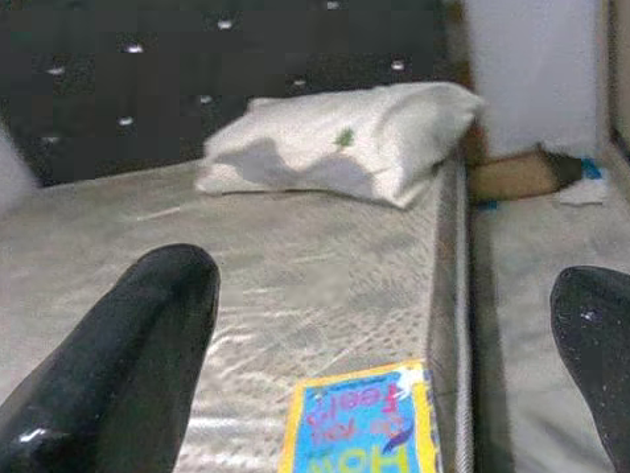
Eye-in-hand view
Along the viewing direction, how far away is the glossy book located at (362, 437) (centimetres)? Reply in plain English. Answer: In this image, the depth of the glossy book located at (362, 437) is roughly 53.0 centimetres.
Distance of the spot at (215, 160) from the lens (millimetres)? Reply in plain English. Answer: The estimated depth of the spot at (215, 160) from the camera is 1279 millimetres.
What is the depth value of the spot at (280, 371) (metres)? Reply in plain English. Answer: From where the picture was taken, the spot at (280, 371) is about 0.669 metres away.
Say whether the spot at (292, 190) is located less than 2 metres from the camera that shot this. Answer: Yes
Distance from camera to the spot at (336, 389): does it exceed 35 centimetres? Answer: Yes
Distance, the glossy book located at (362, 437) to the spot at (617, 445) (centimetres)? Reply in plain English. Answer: The straight-line distance between the glossy book located at (362, 437) and the spot at (617, 445) is 48.0 centimetres.
